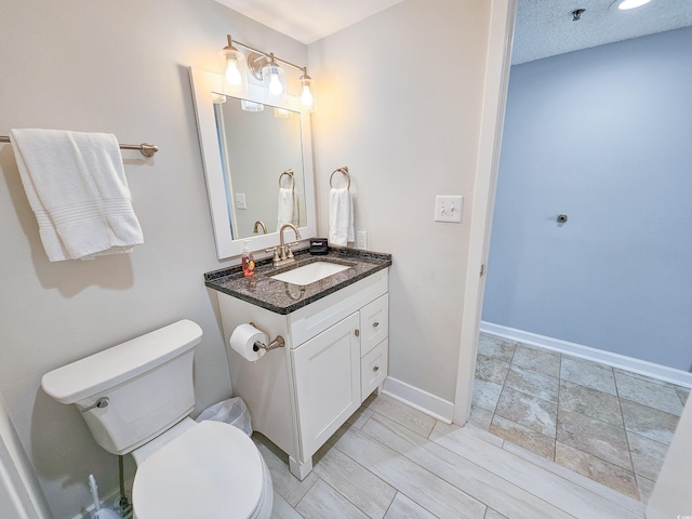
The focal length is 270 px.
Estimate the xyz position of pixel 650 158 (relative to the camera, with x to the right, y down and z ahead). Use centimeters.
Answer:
(188, -63, 168)

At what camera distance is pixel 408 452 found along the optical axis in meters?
1.42

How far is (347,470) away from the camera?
133 cm

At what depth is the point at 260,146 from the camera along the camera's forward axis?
1.52 metres

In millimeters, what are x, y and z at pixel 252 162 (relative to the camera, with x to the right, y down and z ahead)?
(-517, -535, 1500)

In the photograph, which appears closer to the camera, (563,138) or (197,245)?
(197,245)

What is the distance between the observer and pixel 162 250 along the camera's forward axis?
1.20m

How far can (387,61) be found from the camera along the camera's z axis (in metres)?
1.38

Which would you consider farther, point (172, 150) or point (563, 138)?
point (563, 138)

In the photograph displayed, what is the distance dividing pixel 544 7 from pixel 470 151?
868mm

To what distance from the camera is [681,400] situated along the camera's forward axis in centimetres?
167

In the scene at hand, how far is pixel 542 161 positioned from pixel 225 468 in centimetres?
259

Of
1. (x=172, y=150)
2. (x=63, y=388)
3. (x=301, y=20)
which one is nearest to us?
(x=63, y=388)

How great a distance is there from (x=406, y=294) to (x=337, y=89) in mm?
1271

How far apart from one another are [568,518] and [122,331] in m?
1.99

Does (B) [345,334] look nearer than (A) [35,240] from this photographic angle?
No

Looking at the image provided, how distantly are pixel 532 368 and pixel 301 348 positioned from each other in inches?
73.8

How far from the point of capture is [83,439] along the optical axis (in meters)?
1.07

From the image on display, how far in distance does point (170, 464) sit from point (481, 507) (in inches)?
49.4

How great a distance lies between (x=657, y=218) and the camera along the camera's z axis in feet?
5.64

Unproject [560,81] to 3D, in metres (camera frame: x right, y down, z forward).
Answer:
(1.46, -1.21, 1.84)

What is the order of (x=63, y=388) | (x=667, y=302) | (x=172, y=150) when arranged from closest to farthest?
(x=63, y=388) < (x=172, y=150) < (x=667, y=302)

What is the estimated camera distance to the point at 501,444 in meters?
1.44
